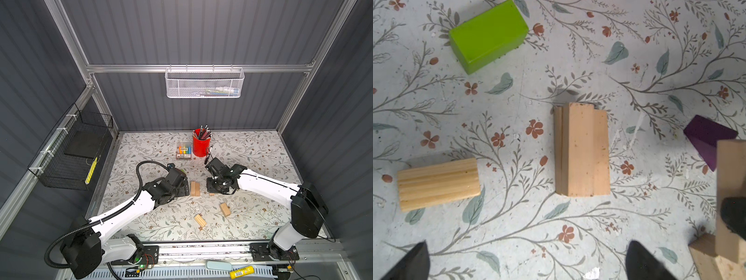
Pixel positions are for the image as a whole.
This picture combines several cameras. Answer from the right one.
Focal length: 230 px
1. So how long's the grooved brick at <437, 185>?
Options: 6.0 centimeters | 3.2 centimeters
6.0 centimeters
2. how far away is the lime-green brick at <487, 36> from the camera in this shot
Options: 19.1 centimeters | 36.5 centimeters | 69.8 centimeters
19.1 centimeters
